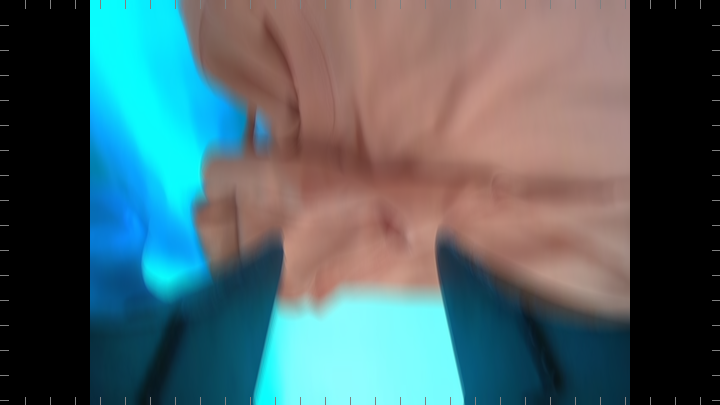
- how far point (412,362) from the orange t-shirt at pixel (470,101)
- 25.2 cm
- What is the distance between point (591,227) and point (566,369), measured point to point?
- 21.7 cm
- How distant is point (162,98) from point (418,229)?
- 17.5 cm
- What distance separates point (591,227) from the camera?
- 23.3 cm
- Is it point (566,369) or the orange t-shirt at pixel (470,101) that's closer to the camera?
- point (566,369)
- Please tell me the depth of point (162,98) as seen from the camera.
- 19.9 cm
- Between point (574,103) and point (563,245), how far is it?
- 10.5 cm
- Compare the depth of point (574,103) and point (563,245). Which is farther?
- point (563,245)
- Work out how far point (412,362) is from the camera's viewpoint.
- 32.3 cm
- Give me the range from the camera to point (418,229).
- 20.0 cm
